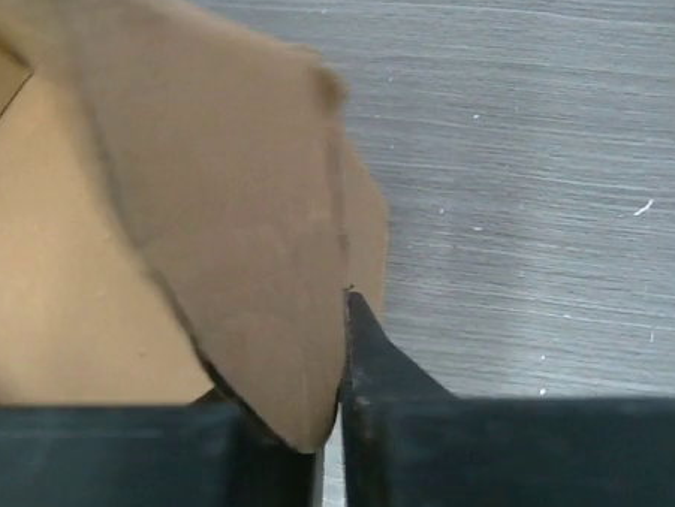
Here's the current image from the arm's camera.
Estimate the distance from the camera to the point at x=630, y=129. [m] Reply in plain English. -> 0.318 m or so.
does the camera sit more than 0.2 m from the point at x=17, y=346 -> Yes.
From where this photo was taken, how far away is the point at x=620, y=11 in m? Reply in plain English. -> Depth: 0.327 m.
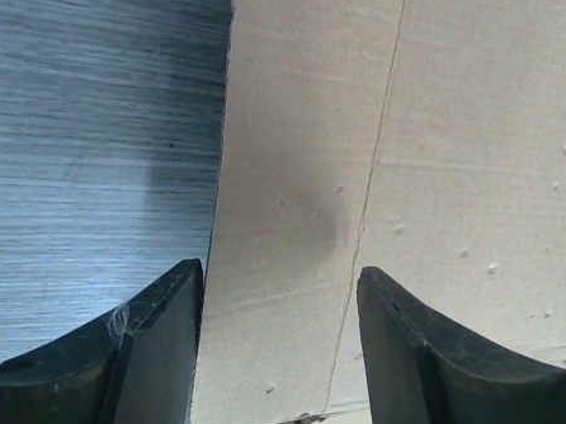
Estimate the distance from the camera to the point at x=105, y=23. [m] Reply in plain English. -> 0.135 m or so.
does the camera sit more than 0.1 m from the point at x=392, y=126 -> Yes.
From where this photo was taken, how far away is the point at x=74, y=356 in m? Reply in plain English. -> Depth: 0.077 m.
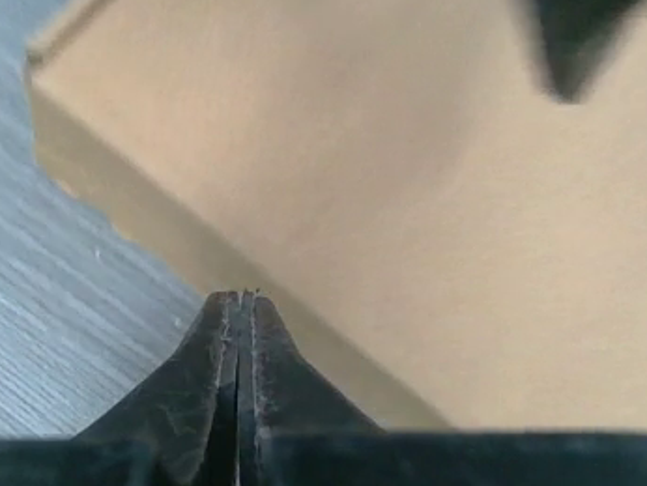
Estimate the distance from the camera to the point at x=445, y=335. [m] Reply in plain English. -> 0.197 m or so.
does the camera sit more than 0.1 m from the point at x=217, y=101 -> Yes.
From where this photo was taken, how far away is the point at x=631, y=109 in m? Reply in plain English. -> Depth: 0.223 m.
